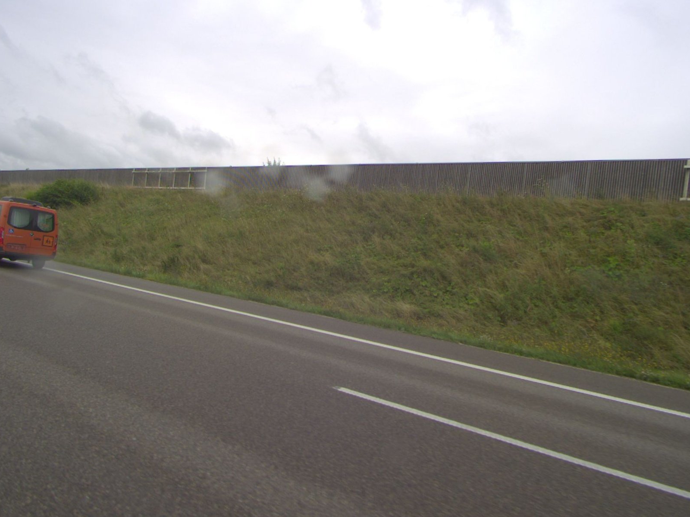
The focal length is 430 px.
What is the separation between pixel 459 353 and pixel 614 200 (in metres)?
15.4

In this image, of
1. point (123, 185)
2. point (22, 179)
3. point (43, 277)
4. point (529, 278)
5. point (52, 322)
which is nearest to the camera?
point (52, 322)

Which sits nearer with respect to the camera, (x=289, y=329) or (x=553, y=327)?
(x=289, y=329)

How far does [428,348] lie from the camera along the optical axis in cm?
986

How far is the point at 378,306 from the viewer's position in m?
17.0

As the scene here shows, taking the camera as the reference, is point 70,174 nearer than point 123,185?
No

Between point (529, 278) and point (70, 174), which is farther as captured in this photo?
point (70, 174)

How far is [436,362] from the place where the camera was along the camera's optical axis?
831 cm

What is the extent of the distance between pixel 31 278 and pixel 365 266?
501 inches

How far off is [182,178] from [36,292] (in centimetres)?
2933

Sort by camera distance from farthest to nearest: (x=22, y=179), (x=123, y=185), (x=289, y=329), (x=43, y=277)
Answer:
(x=22, y=179) → (x=123, y=185) → (x=43, y=277) → (x=289, y=329)

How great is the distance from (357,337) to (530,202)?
14921 mm

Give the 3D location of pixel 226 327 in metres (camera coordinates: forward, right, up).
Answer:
(8.99, -2.53, -1.41)

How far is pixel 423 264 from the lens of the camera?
18.8 metres

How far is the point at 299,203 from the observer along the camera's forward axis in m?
27.8

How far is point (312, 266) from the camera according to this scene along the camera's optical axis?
68.5 ft

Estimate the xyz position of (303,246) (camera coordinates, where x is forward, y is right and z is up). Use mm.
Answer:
(22907, -2234, 620)

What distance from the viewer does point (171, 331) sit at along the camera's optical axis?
7.78 meters

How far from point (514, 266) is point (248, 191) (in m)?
20.3

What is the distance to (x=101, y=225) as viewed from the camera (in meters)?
32.0

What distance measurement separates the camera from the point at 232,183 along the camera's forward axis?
113 ft

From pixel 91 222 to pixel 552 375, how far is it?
3546cm

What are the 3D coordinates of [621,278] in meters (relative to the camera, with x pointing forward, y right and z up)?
(15.98, 10.22, -0.72)
